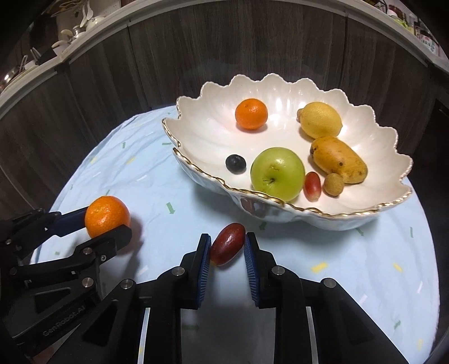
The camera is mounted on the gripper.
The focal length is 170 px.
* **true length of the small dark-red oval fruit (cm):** 3.5
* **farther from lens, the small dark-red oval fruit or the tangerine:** tangerine
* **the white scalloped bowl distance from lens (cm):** 8.9
